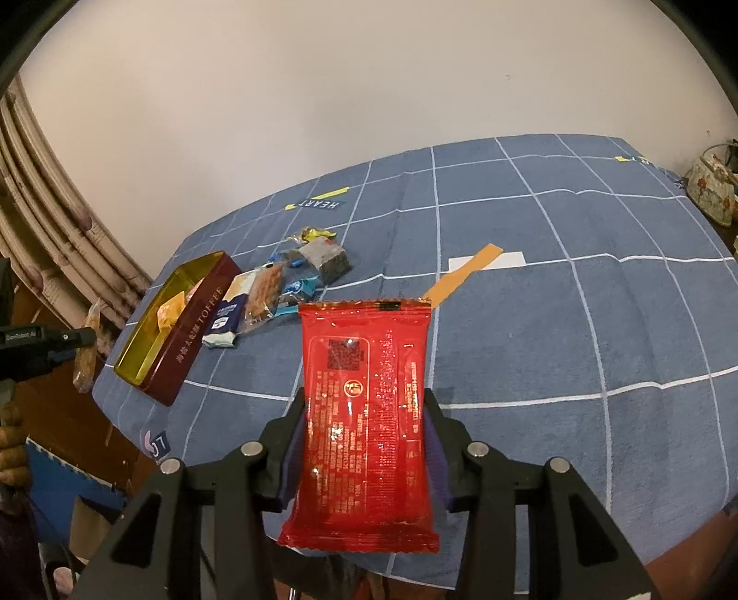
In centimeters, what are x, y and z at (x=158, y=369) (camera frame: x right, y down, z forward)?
(-25.2, 6.3, 27.7)

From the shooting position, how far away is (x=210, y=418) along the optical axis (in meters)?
0.251

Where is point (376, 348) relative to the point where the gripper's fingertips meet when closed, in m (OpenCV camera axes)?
(0.003, -0.025, -0.024)

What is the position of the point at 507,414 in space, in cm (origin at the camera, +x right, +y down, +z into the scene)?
(9.2, 6.1, 15.8)

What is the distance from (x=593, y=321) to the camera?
16.4 centimetres

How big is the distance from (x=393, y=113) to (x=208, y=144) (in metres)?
0.446

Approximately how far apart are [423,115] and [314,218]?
0.947 ft

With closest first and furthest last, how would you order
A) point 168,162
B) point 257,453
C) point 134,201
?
point 257,453
point 168,162
point 134,201

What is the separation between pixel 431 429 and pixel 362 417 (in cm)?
2.5

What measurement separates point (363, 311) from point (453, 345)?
0.392 ft

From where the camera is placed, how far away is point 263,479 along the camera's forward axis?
0.220ft

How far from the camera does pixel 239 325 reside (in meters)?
0.312

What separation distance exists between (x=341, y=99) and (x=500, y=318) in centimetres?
49.3

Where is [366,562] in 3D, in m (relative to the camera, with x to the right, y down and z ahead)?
(0.002, 0.150, 0.127)

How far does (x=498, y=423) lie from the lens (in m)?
0.157

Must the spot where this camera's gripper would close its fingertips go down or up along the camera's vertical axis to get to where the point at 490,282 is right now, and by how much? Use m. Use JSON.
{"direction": "up", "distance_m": 0.068}

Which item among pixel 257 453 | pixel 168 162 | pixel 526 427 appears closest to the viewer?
pixel 257 453

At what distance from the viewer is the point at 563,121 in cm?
33.5

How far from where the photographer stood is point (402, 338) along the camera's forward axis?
0.106m

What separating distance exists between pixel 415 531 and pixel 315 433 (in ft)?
0.172

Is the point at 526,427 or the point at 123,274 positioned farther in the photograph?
the point at 123,274

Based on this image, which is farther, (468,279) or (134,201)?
(134,201)

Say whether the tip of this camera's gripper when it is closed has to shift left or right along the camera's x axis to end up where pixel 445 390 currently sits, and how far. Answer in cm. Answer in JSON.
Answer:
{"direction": "right", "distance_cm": 5.5}

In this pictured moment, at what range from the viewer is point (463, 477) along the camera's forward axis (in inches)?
2.61

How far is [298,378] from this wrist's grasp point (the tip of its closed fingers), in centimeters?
12.9

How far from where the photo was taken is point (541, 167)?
31.0 cm

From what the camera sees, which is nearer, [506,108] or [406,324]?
[406,324]
